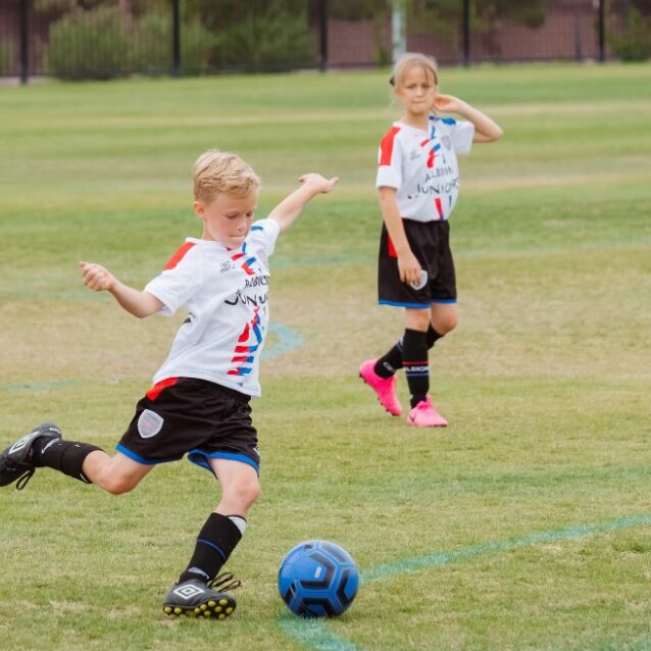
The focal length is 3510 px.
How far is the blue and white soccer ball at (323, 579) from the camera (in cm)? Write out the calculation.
Endpoints: (277, 579), (360, 579)
Real span ~ 25.8 cm
Span in pixels = 360 - 277 = 83 px
Distance from the camera = focal length * real span / span in pixels = 3510 * 25.8 / 83 = 1091.1 cm
